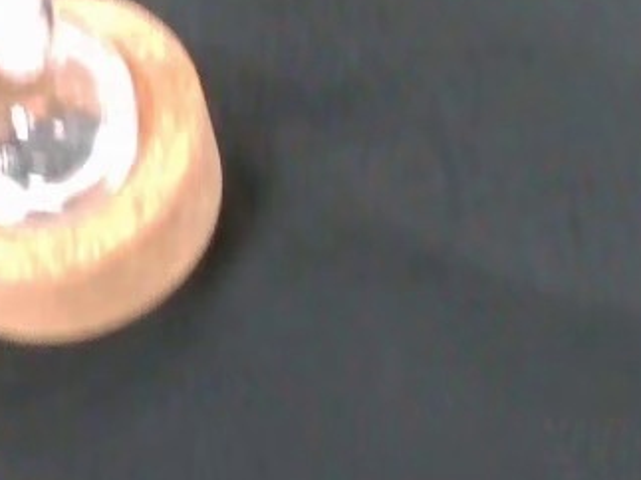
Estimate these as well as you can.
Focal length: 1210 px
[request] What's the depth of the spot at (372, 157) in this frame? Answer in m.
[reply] Seen from the camera, the spot at (372, 157) lies at a depth of 0.31 m.
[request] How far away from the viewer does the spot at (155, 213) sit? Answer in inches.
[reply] From the viewpoint of this photo, the spot at (155, 213) is 11 in away.
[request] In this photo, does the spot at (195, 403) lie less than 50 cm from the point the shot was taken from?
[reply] Yes
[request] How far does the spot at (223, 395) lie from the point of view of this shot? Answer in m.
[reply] In camera coordinates, the spot at (223, 395) has a depth of 0.28 m.
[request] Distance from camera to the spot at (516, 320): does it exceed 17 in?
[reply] No
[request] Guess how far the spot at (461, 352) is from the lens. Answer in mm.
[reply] The z-distance from the camera to the spot at (461, 352) is 281 mm.
